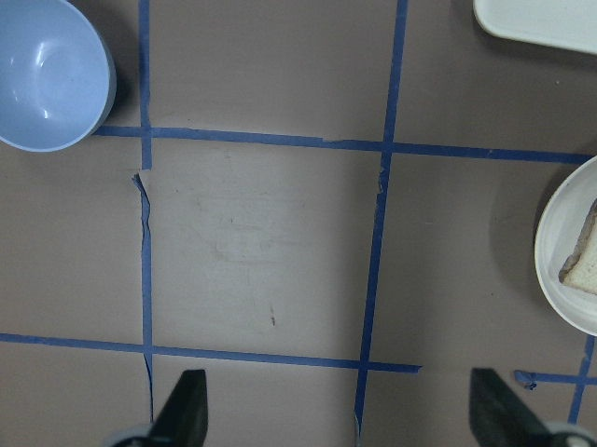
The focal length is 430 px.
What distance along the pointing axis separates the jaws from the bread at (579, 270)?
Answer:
267 mm
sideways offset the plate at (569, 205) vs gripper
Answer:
Right 252 mm
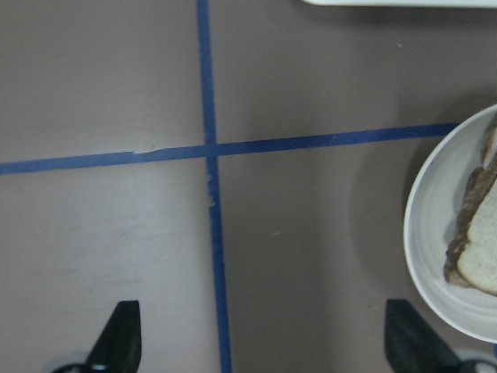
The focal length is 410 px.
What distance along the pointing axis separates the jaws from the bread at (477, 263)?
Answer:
158 mm
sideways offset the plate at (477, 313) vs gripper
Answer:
Right 196 mm
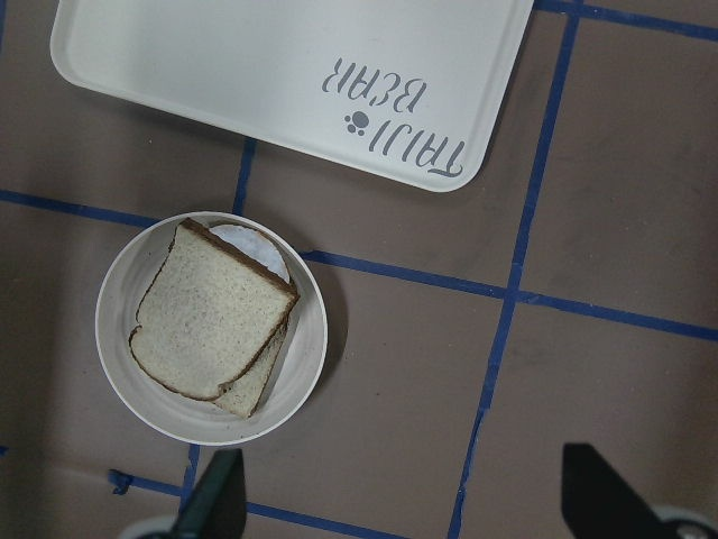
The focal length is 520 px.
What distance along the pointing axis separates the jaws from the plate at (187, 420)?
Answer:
288 mm
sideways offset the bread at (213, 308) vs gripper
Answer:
Left 131 mm
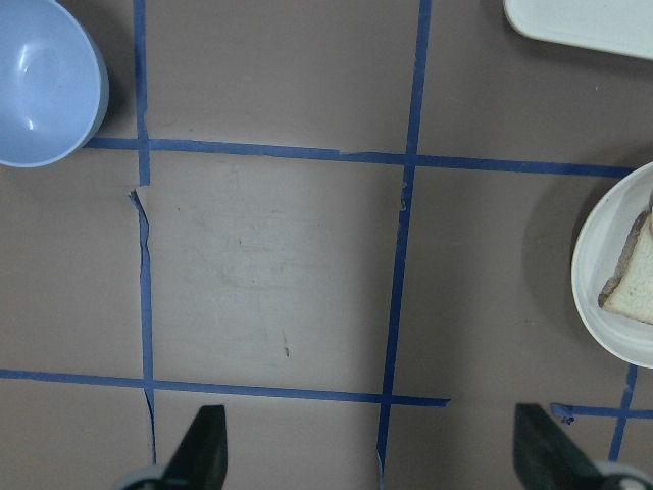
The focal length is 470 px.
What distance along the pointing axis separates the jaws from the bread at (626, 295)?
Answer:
265 mm
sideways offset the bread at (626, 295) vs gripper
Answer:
Right 252 mm
